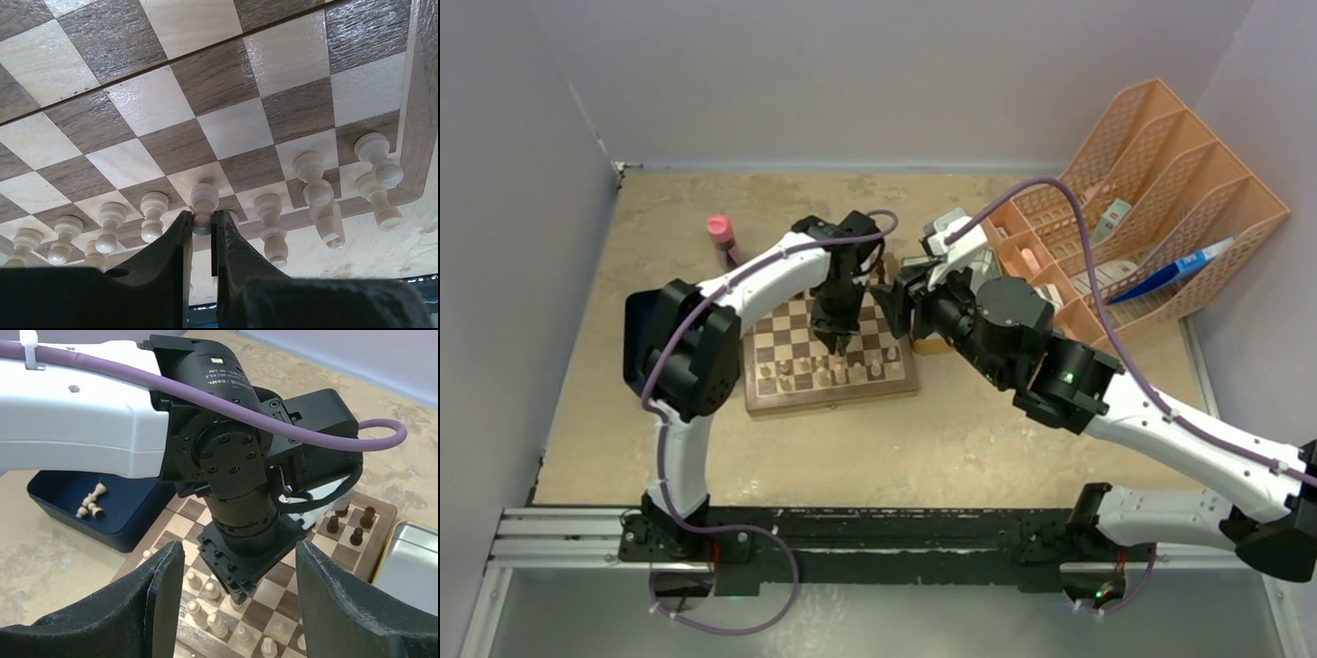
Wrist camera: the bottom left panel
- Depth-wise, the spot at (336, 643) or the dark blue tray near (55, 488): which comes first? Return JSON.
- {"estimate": "spot at (336, 643)"}
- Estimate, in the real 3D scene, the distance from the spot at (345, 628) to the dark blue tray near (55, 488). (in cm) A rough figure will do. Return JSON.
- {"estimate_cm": 61}
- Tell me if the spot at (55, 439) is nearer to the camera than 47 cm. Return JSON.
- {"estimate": true}
